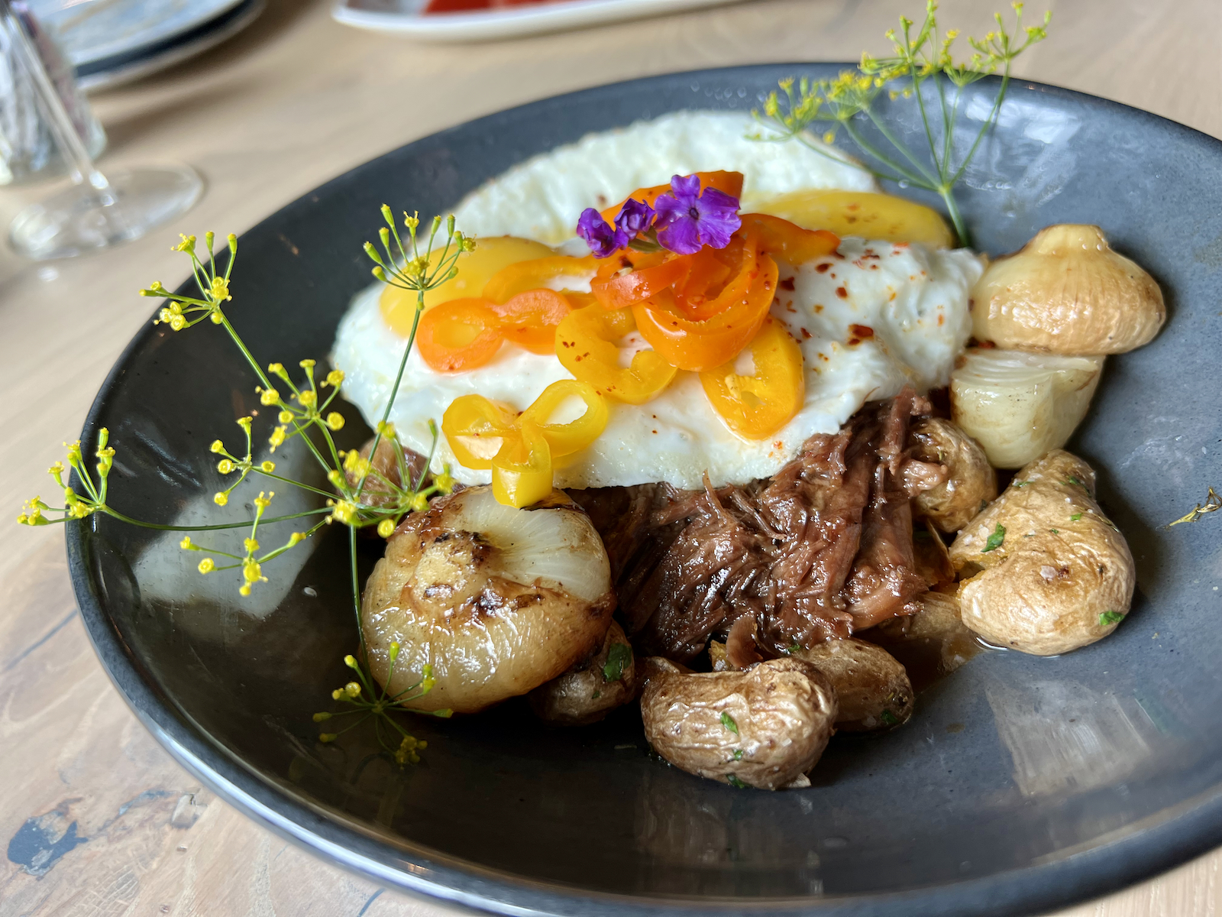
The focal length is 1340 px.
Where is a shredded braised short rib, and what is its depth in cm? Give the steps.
Position in the image: (771, 543)
Edges: (621, 594), (944, 477)
Span in pixels = sqrt((944 - 621)^2 + (594 - 477)^2) = 344 px
Actual span ≈ 5.8 cm
Distance from the camera = focal length * actual span / span in pixels = 1340 * 5.8 / 344 = 22.6 cm
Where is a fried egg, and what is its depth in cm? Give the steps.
Position in the image: (678, 429)
Edges: (336, 341), (977, 278)
Span in pixels = sqrt((977 - 336)^2 + (341 - 278)^2) = 644 px
Actual span ≈ 11.5 cm
Distance from the camera = focal length * actual span / span in pixels = 1340 * 11.5 / 644 = 23.9 cm
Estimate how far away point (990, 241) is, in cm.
26.4
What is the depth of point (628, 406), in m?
0.222
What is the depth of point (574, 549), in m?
0.207
